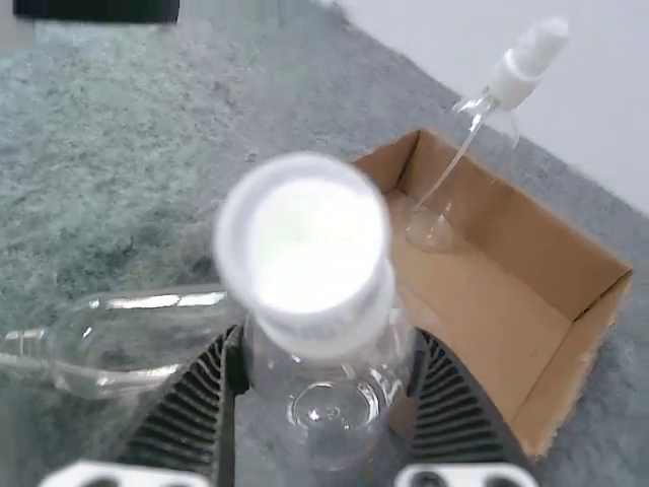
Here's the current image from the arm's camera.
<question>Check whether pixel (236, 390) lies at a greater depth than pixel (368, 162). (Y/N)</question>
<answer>N</answer>
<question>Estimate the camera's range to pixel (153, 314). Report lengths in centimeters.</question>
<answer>Approx. 25.0 cm</answer>
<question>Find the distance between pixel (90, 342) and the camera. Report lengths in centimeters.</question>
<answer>Approx. 23.0 cm</answer>
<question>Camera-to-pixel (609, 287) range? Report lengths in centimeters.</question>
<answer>Approx. 31.8 cm</answer>
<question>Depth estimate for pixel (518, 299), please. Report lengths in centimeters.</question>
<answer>Approx. 35.1 cm</answer>
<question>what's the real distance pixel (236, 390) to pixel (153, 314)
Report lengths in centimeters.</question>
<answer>Approx. 15.3 cm</answer>
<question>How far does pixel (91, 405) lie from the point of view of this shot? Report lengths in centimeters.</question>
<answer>Approx. 21.3 cm</answer>
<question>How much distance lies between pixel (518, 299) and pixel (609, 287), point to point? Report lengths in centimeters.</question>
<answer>Approx. 6.1 cm</answer>
